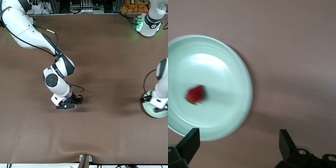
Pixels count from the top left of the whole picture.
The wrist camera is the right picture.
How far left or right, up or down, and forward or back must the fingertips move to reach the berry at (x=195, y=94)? 0.086 m to the left, 0.039 m up, 0.087 m forward
